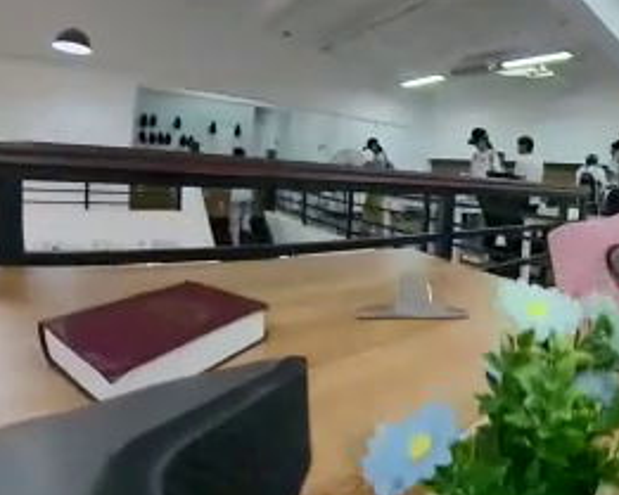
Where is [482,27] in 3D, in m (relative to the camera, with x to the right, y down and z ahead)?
(2.033, -2.913, 3.753)

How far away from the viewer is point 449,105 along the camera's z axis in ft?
17.195

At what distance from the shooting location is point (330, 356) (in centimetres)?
45.0

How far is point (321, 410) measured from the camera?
346mm

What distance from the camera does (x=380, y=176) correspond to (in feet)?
3.487

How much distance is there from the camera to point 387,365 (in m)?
0.420

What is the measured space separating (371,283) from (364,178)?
1.367 feet

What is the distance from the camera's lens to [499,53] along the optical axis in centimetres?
424.1

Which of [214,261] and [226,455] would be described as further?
[214,261]

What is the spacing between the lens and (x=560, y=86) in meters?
3.885

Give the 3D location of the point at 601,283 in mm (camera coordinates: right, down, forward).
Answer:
(216, 37, 214)

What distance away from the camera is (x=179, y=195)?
569.8 centimetres

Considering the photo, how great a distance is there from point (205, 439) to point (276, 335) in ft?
1.494

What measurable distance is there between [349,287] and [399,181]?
511 millimetres

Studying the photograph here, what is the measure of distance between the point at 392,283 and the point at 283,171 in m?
0.413

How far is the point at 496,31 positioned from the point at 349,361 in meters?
5.013

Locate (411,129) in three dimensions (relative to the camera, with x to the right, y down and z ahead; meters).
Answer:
(1.564, -1.939, 5.552)

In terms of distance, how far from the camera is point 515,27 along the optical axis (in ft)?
11.433

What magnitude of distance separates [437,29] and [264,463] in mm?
5367
